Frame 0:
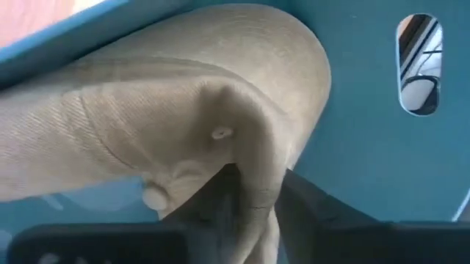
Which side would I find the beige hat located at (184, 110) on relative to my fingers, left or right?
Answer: From what I can see, left.
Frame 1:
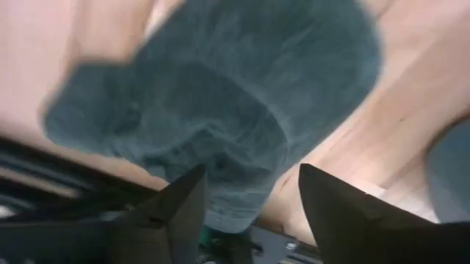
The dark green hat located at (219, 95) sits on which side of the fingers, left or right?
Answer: Left.
